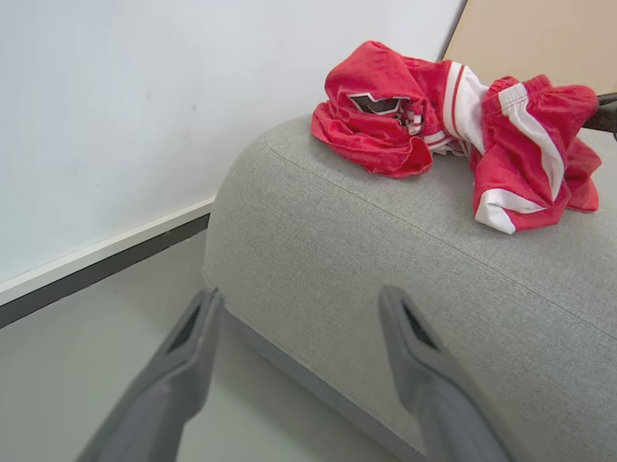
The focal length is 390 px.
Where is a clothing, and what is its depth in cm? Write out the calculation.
Pixel: (408, 109)
Edge pixels: (314, 112), (597, 168)
Size in the image = sqrt((597 - 314)^2 + (168 - 112)^2) = 288 px
Real size: about 29.1 cm
Distance from the camera = focal length * real size / size in the image = 390 * 29.1 / 288 = 39.4 cm
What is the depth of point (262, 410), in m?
0.547
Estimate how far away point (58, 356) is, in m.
0.529
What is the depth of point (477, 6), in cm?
131.8
